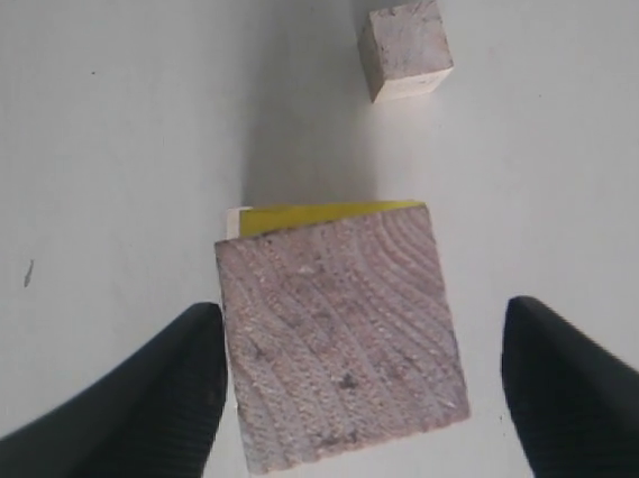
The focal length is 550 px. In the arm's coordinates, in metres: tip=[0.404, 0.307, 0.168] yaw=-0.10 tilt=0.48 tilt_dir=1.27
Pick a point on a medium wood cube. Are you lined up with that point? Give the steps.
Medium wood cube: pixel (343, 343)
Where the gripper would land: (364, 343)
Error right in the image ~ -0.005 m
Error up in the image ~ 0.000 m
Image right, in the arm's axes = (cos(yaw), sin(yaw)) = (cos(-0.10), sin(-0.10)) = (0.995, -0.100)
Image up, in the arm's axes = (-sin(yaw), cos(yaw)) = (0.100, 0.995)
Move = error right * image right + error up * image up = -0.005 * (0.995, -0.100) + 0.000 * (0.100, 0.995) = (-0.005, 0.001) m
New position = tip + move = (0.404, 0.307) + (-0.005, 0.001) = (0.399, 0.308) m
Length of the move = sqrt((-0.005)**2 + 0.001**2) = 0.005 m
Lined up (within 0.02 m)? 0.005 < 0.02, so yes
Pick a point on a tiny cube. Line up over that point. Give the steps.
Tiny cube: pixel (405, 56)
Where the gripper would land: (364, 343)
Error right in the image ~ 0.042 m
Error up in the image ~ 0.123 m
Image right, in the arm's axes = (cos(yaw), sin(yaw)) = (cos(-0.10), sin(-0.10)) = (0.995, -0.100)
Image up, in the arm's axes = (-sin(yaw), cos(yaw)) = (0.100, 0.995)
Move = error right * image right + error up * image up = 0.042 * (0.995, -0.100) + 0.123 * (0.100, 0.995) = (0.054, 0.118) m
New position = tip + move = (0.404, 0.307) + (0.054, 0.118) = (0.458, 0.425) m
Length of the move = sqrt(0.054**2 + 0.118**2) = 0.130 m
Lined up to begin with (within 0.02 m)? 0.130 >= 0.02, so no
